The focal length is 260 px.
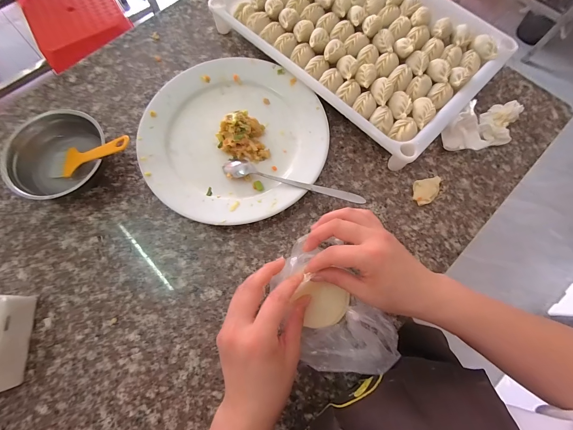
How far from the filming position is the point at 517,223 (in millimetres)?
1133

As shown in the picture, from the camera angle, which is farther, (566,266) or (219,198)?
(566,266)

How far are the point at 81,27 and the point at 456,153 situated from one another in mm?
1098

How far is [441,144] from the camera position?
1.215ft

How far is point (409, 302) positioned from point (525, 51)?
1.753 meters

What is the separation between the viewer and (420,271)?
0.803 ft

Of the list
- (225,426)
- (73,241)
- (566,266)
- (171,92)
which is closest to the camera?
(225,426)

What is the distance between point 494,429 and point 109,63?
619 millimetres

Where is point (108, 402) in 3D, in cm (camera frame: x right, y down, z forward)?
(-19.1, 20.2, 28.3)

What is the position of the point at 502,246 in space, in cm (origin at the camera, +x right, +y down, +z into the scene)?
(89.6, 13.1, 109.8)

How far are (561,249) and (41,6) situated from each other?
2.067 meters

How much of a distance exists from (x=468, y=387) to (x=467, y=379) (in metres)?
0.012

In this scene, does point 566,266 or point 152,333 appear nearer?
point 152,333

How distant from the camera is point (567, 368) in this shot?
23.2 centimetres

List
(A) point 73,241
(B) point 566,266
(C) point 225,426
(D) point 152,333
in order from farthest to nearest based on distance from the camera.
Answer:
(B) point 566,266, (A) point 73,241, (D) point 152,333, (C) point 225,426

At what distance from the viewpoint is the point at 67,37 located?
31.64 inches

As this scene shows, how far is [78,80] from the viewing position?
0.406m

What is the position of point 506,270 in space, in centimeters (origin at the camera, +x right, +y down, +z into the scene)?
(89.1, 22.4, 106.7)

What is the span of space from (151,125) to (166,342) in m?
0.277

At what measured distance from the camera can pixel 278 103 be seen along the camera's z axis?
38.0 cm

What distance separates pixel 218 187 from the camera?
345 mm

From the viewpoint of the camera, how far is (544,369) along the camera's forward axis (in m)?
0.239

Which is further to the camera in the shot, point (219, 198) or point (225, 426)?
point (219, 198)
